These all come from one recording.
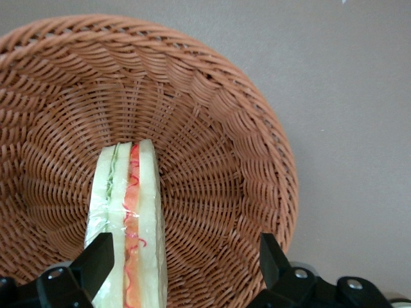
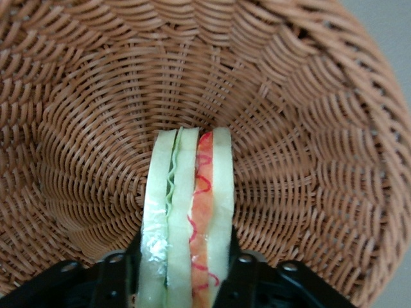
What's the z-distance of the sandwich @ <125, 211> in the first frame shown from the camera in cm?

18 centimeters

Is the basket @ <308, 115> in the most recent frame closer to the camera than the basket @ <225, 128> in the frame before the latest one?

Yes

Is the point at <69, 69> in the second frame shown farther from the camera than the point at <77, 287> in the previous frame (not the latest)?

Yes

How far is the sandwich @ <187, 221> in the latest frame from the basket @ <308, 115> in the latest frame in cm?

10 centimeters

